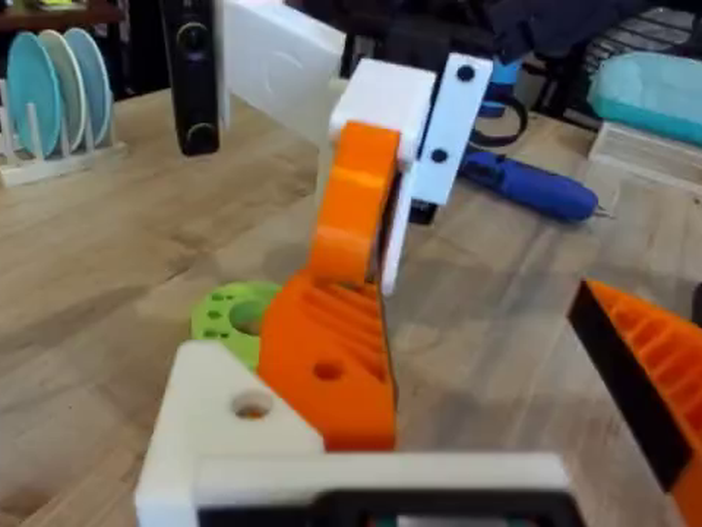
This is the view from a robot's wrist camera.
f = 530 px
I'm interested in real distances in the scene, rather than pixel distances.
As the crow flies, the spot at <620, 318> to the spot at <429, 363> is 25.9 cm.
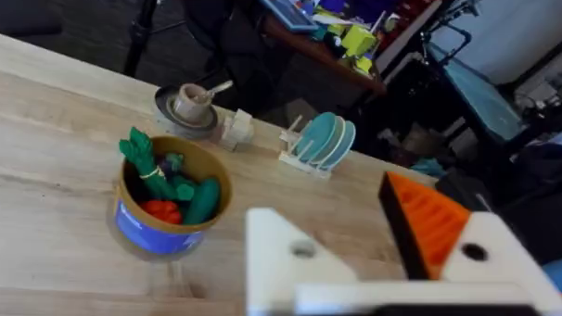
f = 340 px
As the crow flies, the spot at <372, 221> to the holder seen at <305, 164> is 19.1 cm.
